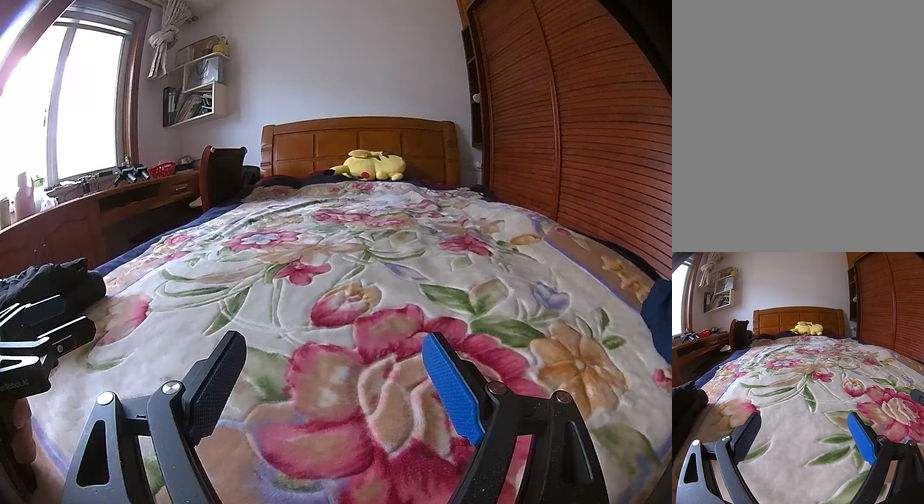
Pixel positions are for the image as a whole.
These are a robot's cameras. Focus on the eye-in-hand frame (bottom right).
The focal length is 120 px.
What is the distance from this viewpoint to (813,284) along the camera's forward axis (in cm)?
143.2

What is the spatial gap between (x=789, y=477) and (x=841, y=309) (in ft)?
6.80

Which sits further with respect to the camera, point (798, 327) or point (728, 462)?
point (798, 327)

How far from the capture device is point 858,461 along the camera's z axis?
0.464ft

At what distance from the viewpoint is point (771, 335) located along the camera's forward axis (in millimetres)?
1416

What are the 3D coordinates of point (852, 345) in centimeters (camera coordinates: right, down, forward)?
(52.7, -31.7, 104.4)

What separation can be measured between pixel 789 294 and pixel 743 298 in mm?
705

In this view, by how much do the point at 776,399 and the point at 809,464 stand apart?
7.75 inches

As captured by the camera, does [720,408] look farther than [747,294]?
No

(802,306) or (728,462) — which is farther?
(802,306)

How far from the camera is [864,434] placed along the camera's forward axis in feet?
0.24

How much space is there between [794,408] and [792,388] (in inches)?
3.79

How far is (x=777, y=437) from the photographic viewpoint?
20.1cm

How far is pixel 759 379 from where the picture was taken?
1.440 feet

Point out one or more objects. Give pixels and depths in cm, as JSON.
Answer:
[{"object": "headboard", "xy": [797, 319], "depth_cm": 157.5}, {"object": "floral blanket", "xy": [799, 407], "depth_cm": 28.6}, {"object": "Pikachu plush", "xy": [808, 328], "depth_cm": 144.5}]

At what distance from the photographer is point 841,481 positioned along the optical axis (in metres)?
0.12

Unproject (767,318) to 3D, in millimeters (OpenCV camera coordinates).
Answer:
(-445, -851, 1536)

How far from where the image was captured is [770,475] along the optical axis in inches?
5.04
